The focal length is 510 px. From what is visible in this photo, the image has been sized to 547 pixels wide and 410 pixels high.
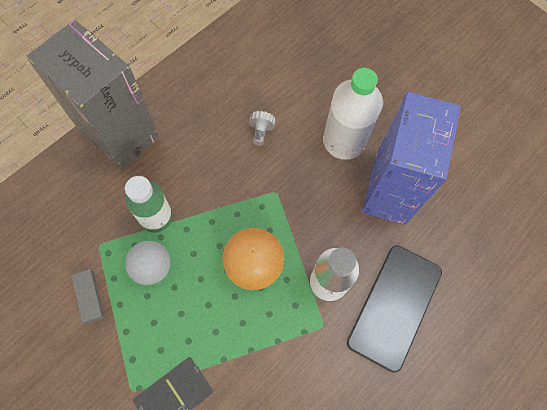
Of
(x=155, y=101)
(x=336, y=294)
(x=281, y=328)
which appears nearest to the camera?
(x=336, y=294)

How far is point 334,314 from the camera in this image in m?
0.670

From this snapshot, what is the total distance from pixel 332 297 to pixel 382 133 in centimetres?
27.2

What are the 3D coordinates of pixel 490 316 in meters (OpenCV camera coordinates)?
(0.289, 0.149, 0.673)

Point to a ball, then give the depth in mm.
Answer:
(147, 263), 632 mm

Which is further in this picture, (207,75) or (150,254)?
(207,75)

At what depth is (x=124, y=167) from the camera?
73.3 cm

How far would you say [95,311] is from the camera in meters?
0.650

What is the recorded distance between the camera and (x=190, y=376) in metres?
0.640

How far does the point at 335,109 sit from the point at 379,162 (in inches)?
3.63

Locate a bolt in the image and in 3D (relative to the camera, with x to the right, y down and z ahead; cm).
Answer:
(261,125), at (-1.7, -11.4, 73.2)

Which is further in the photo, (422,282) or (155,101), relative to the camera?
(155,101)

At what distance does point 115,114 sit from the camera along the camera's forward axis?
0.627 meters

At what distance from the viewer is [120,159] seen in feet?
2.321

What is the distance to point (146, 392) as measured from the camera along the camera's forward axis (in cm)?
63.2

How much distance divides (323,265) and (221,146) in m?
0.265

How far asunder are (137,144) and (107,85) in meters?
0.147

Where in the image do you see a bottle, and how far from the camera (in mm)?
(148,204), 621 mm

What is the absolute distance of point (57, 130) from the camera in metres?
1.714

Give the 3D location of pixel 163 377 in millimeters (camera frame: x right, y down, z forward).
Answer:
(-138, 216, 639)
